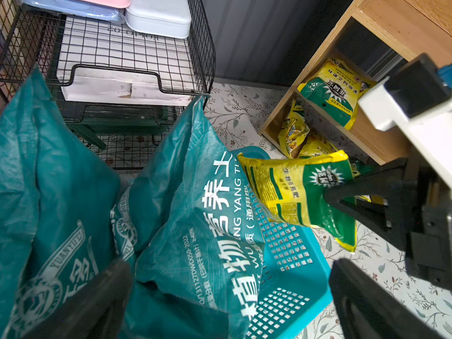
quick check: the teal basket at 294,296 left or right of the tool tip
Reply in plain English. The side of the gripper that the teal basket at 294,296 is on is the right.
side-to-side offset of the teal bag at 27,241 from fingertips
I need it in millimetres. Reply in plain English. The off-center distance of the teal bag at 27,241 from the gripper centerline is 106 millimetres to the left.
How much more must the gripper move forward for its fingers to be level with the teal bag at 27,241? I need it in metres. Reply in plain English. The approach depth from the fingertips to the teal bag at 27,241 is about 0.017 metres.
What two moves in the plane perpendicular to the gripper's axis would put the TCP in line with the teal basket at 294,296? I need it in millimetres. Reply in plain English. In the gripper's frame, pointing the fingers straight at the teal basket at 294,296 calls for a shift of 107 millimetres to the right and 261 millimetres down.
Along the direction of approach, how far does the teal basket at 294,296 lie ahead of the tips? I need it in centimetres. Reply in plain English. In the gripper's forward direction, the gap from the tips to the teal basket at 294,296 measures 14.1 centimetres.
